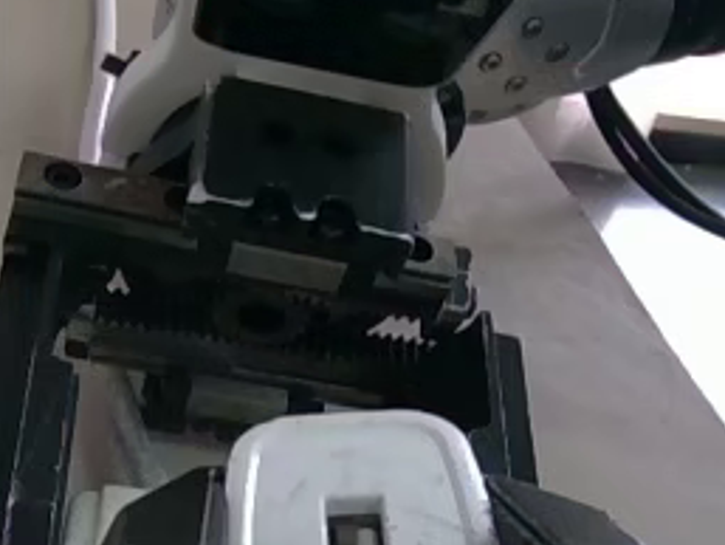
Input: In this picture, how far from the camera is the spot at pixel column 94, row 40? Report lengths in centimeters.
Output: 36.0 cm
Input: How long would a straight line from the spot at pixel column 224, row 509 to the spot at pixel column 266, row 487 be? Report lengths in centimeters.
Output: 0.5 cm
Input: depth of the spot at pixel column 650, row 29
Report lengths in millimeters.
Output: 286 mm
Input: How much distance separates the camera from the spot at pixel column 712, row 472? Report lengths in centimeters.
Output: 25.1 cm
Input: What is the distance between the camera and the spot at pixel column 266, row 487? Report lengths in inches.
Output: 3.7 in
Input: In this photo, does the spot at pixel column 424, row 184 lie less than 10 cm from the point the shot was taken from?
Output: nope
